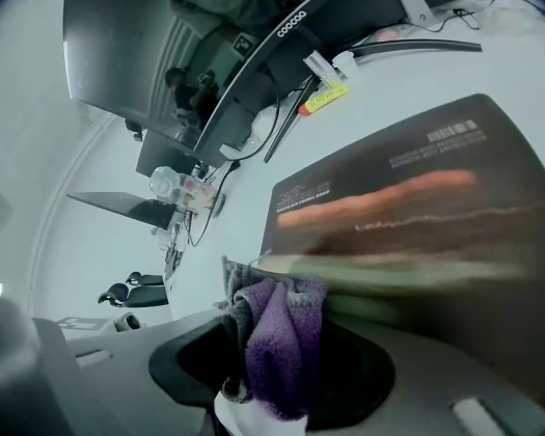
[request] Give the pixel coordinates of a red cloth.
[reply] Not in frame.
[request] what's the gap in depth from the purple cloth at pixel (x=277, y=346) to pixel (x=126, y=240)
Answer in inches. Round it.
[reply] ~71 inches.
